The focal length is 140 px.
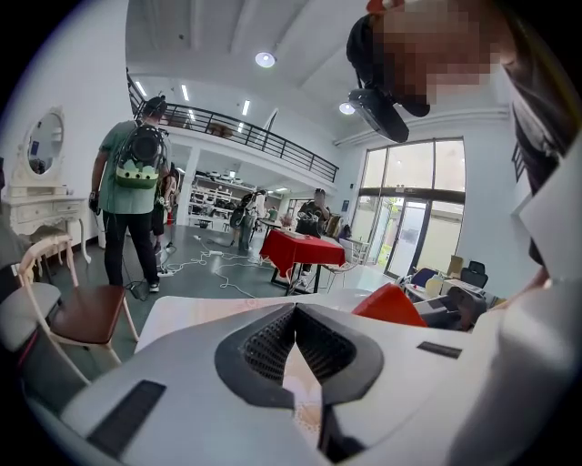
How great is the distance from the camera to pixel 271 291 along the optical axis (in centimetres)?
167.8

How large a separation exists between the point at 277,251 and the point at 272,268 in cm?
102.3

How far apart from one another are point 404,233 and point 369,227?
3.976ft

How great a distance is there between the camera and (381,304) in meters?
0.119

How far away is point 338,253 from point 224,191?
4.323 m

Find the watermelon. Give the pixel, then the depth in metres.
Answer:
(390, 306), 0.115 metres

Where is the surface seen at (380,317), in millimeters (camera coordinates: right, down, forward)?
(93, 86, 116)

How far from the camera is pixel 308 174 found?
4.937m

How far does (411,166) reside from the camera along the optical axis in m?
3.235

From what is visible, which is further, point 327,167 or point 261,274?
point 327,167

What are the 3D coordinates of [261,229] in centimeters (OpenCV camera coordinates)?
(-122.1, -20.6, 535.7)

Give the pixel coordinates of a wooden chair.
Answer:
(68,313)

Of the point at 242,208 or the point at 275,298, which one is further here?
the point at 242,208

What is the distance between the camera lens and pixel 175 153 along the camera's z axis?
10.814 feet

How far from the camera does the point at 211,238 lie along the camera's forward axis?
3139 millimetres

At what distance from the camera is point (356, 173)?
4.818 meters

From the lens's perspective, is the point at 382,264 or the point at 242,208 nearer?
the point at 242,208

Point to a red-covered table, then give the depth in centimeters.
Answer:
(301, 251), 131.7 centimeters

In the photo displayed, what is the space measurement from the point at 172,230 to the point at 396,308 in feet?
13.543

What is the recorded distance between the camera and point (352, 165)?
16.332ft
